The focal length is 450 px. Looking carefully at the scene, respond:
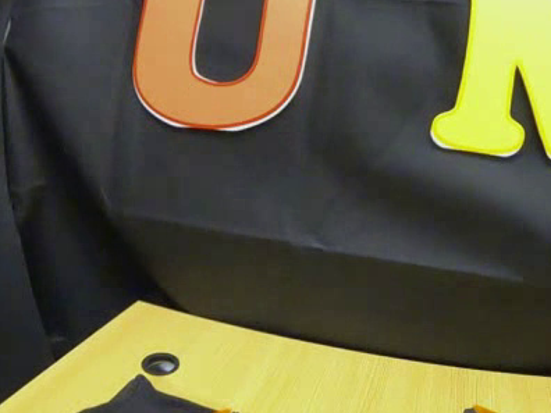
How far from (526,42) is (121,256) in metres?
0.734

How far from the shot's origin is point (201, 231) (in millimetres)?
657

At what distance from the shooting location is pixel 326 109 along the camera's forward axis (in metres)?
0.564

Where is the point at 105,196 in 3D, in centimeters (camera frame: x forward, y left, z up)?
(71.3, 28.9, 2.3)

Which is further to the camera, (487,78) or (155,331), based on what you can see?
(155,331)

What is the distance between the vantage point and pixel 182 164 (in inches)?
25.71

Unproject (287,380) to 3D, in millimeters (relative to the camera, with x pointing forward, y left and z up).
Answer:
(559, -8, -264)

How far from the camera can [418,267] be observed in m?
0.546

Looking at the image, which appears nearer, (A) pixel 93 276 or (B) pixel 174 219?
(B) pixel 174 219

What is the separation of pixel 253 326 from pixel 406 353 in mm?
246

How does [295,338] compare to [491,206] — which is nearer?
[491,206]

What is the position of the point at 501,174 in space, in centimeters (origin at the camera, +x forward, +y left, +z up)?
(48.5, -27.0, 4.8)

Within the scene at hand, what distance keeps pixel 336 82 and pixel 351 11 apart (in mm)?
113

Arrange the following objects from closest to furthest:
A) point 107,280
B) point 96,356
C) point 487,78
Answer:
point 487,78 < point 96,356 < point 107,280

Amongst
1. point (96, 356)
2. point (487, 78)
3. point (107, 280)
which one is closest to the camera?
point (487, 78)

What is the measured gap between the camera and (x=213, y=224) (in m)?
0.649

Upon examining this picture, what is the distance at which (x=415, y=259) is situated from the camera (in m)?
0.544

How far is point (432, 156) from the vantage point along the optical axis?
518mm

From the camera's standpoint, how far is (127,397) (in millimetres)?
489

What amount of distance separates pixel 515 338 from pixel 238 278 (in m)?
0.415

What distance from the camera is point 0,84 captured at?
26.77 inches

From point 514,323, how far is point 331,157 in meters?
0.353

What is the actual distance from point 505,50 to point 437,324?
42.0 centimetres
